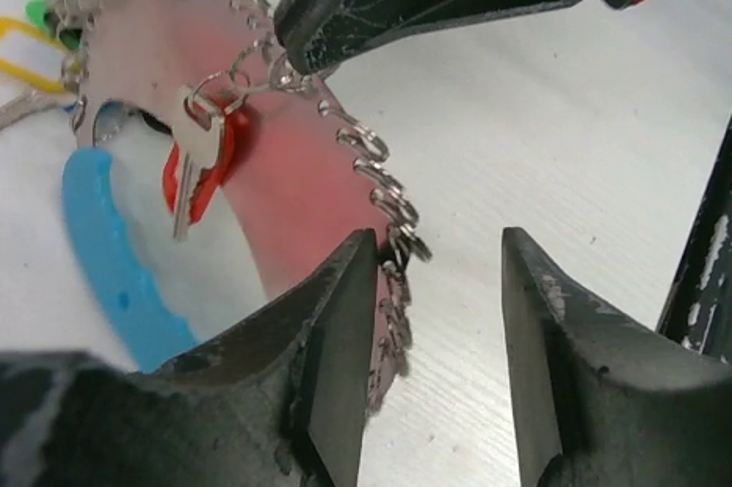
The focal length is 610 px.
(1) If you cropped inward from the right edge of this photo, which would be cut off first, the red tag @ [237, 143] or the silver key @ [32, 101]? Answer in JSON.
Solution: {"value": "the red tag"}
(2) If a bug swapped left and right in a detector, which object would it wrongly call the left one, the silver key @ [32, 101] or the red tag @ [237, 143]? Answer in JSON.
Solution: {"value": "the red tag"}
